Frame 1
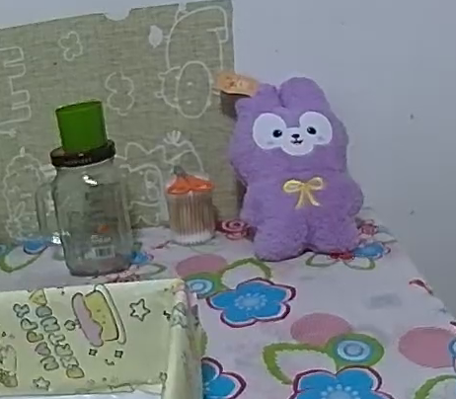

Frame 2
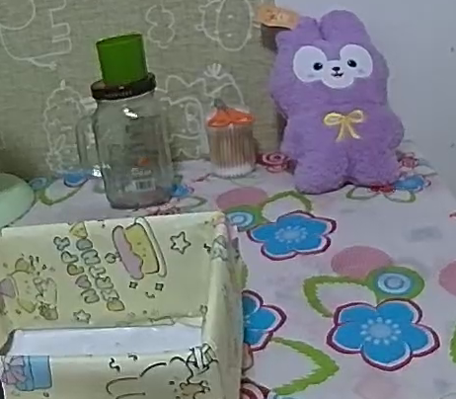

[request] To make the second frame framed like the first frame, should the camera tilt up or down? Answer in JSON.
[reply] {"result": "up"}
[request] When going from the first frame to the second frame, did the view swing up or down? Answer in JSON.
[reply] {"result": "down"}
